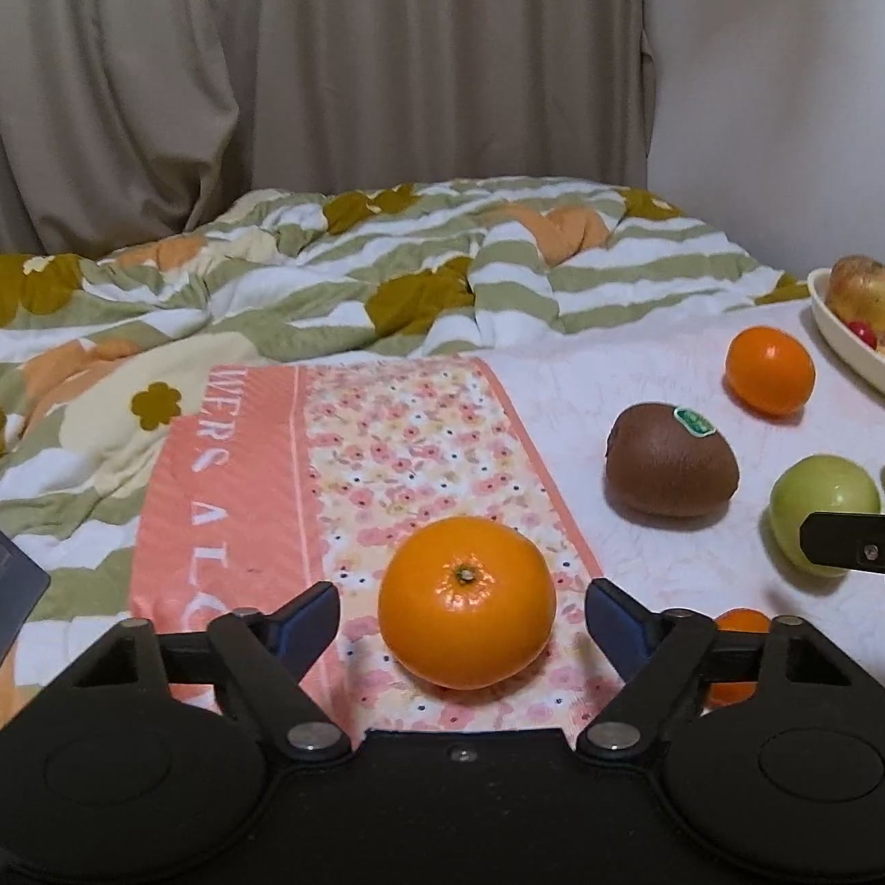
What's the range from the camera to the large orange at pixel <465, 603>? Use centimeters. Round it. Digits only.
14
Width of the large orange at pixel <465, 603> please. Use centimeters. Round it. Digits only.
5
